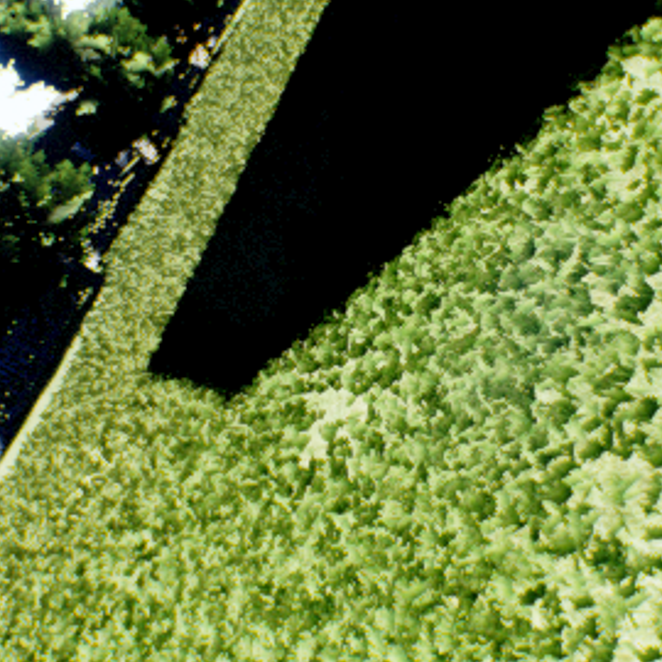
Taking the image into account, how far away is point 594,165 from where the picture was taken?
3570 millimetres

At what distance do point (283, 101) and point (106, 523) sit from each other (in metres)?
6.55

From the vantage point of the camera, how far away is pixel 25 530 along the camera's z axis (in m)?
11.1

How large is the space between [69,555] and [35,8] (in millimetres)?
20187

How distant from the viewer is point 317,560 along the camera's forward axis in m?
3.89

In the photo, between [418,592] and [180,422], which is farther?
[180,422]

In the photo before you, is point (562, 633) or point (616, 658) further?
point (562, 633)

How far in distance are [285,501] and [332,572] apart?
0.92 m

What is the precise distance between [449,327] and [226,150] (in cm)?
1004

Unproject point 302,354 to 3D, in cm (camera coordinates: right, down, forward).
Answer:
(-17, 14, 531)

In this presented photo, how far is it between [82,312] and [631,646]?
20.3m

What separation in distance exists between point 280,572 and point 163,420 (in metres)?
3.71

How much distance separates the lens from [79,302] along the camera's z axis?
2280 cm

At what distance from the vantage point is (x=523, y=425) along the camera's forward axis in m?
3.05

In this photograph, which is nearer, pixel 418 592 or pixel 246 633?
pixel 418 592

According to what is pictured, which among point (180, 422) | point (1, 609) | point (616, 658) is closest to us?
point (616, 658)

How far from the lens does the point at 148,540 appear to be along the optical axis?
21.1ft

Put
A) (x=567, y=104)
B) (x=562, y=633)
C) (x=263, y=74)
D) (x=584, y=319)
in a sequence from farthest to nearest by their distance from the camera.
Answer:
(x=263, y=74), (x=567, y=104), (x=584, y=319), (x=562, y=633)

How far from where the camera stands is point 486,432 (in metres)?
3.28

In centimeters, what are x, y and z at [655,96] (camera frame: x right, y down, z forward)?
(146, -105, 336)

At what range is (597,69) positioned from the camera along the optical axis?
12.6 feet

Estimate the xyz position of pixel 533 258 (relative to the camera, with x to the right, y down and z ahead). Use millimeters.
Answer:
(973, -353, 3667)

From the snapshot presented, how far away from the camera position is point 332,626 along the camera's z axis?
3545mm
